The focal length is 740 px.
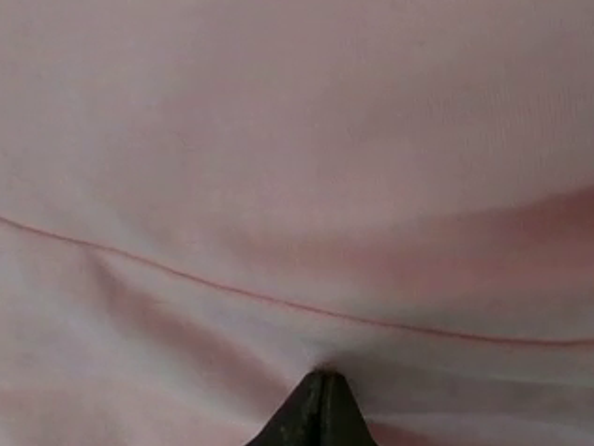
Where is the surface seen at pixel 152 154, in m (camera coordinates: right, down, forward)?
(-0.025, -0.012, 0.132)

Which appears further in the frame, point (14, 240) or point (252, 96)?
point (14, 240)

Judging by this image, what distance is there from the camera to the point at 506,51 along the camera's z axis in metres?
0.11

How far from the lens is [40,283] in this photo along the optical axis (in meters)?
0.16

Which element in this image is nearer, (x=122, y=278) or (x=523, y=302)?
(x=523, y=302)

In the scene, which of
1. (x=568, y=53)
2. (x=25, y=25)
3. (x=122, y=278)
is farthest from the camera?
(x=122, y=278)

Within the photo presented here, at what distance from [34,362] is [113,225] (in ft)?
0.16

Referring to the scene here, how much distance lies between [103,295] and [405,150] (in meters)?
0.07

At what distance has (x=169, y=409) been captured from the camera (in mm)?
163

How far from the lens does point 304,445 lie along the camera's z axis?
10.4 centimetres

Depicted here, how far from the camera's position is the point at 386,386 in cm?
13.9

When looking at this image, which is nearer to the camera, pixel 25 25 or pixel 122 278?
pixel 25 25

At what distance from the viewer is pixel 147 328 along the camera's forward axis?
15.2 centimetres

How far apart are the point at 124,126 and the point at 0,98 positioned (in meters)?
0.02

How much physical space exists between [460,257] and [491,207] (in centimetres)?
1.1

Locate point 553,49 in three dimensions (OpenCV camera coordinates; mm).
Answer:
(36, -24, 104)

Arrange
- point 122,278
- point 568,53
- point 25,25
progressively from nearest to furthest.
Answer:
point 568,53 < point 25,25 < point 122,278

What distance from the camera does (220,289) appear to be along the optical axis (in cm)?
14.2

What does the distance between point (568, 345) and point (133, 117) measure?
0.08 metres

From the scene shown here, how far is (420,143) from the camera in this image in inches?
4.60

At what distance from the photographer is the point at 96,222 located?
14.3 cm

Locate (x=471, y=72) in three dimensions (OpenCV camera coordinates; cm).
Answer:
(2.6, -2.2, 10.9)

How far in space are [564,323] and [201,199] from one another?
0.220ft
